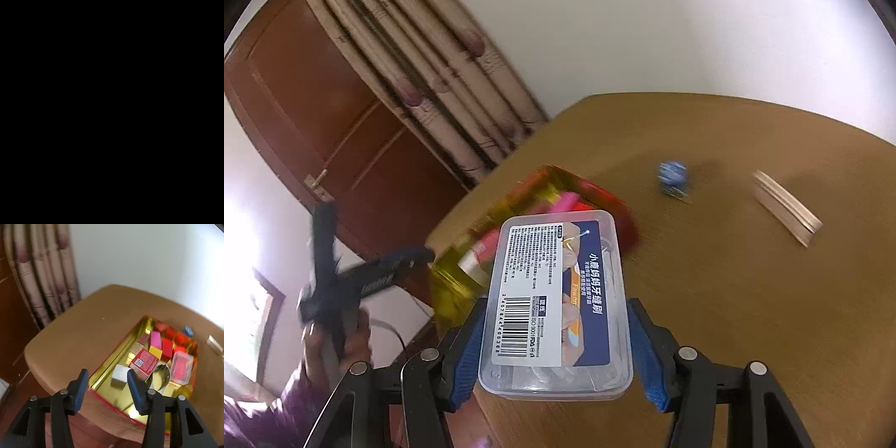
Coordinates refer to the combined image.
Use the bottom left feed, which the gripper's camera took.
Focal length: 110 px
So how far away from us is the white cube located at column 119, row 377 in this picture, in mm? Approximately 178 millimeters.
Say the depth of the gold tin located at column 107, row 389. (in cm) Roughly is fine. 19 centimeters, roughly.
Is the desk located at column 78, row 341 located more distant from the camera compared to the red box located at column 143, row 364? Yes.
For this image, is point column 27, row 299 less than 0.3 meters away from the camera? No.
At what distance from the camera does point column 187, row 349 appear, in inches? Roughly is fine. About 9 inches from the camera.
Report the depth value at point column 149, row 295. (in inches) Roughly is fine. That's 18 inches.
